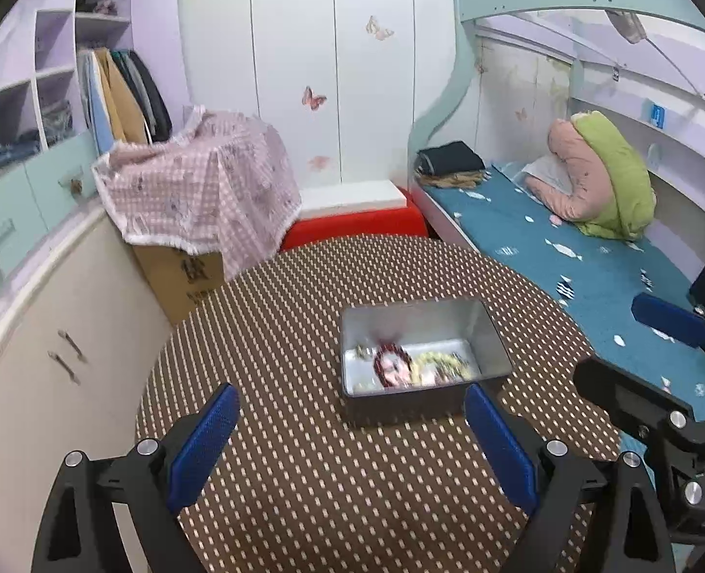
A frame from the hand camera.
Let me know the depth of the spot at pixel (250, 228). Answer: 0.878 meters
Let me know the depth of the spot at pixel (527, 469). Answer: 0.060 meters
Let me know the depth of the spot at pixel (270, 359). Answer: 0.330 meters
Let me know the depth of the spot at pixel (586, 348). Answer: 0.297 meters
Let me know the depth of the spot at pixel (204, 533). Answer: 0.173 meters
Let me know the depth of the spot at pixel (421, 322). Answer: 0.305 meters
